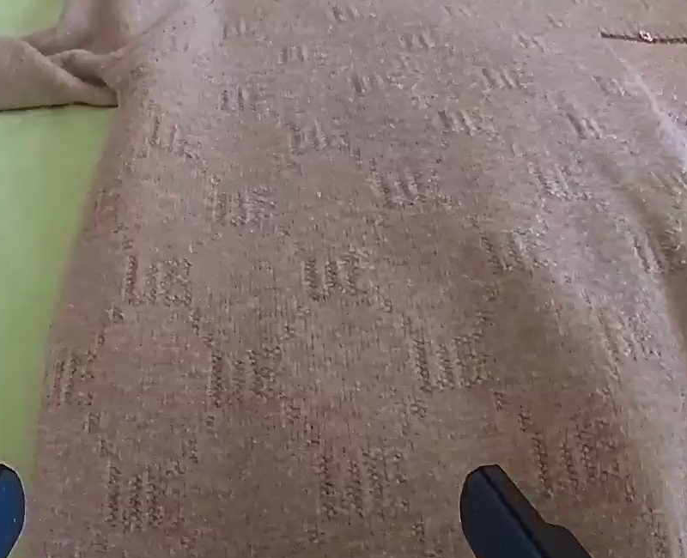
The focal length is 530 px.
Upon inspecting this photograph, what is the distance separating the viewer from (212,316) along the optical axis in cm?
17.7

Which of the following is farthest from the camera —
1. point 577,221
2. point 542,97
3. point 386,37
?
point 386,37

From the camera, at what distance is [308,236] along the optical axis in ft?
0.647

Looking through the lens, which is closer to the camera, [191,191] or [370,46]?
[191,191]

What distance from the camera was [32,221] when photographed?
0.220 meters

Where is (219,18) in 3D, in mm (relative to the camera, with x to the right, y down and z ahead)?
(-70, -162, 296)

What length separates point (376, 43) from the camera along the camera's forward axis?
27.2 cm

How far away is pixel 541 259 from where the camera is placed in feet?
0.607

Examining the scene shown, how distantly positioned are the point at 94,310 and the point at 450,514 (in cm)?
13.9

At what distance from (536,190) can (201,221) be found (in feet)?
0.441

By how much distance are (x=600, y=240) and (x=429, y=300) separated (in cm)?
7.6

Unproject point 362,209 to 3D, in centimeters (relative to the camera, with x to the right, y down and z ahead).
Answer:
(0.8, -2.6, 20.3)

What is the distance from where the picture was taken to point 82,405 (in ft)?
0.511

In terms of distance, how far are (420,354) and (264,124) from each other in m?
0.132

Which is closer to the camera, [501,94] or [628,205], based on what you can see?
[628,205]

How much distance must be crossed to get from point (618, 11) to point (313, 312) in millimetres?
317

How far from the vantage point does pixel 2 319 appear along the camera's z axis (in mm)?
189

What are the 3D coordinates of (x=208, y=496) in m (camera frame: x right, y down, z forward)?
(-0.037, 0.062, 0.140)

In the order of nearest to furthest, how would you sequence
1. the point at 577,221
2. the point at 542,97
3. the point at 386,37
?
the point at 577,221, the point at 542,97, the point at 386,37

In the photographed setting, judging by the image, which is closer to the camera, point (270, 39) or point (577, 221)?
point (577, 221)

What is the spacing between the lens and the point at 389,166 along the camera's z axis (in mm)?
216

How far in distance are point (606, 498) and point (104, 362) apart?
16.7cm

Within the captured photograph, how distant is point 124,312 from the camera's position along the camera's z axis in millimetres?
177
